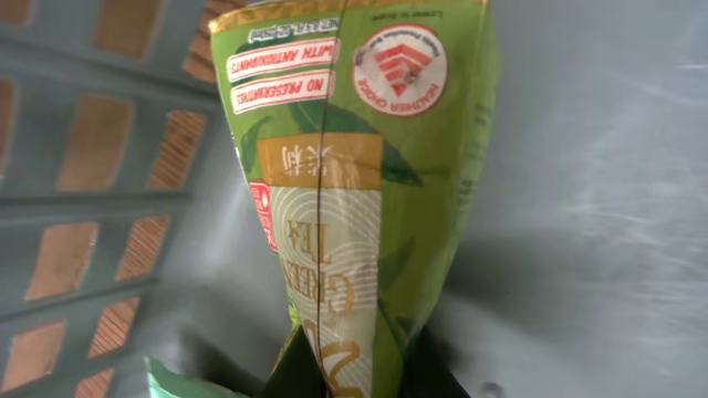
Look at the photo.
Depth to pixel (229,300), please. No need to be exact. Roughly 15 centimeters.
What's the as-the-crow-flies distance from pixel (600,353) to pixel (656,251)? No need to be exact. It's about 3 centimeters.
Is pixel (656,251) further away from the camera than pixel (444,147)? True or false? true
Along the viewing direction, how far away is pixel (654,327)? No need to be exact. Pixel (654,327) sits about 9 centimeters away.
